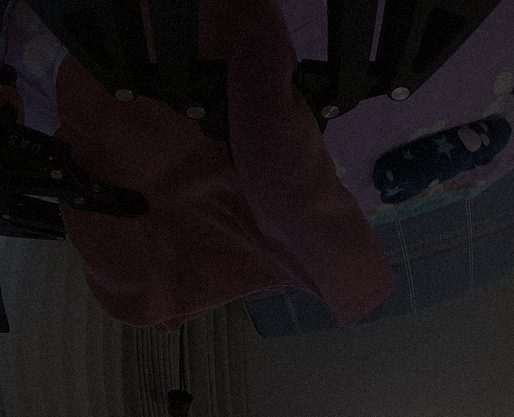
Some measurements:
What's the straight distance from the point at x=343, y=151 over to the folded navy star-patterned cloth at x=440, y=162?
216 mm.
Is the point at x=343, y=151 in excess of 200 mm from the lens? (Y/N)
Y.
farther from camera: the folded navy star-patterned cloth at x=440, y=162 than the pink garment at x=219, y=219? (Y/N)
Y.
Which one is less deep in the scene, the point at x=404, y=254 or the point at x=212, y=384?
The point at x=404, y=254.
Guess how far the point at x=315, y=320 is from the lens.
1105 mm.
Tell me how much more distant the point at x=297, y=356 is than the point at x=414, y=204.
537 mm.
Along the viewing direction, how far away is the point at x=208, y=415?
1013 mm.
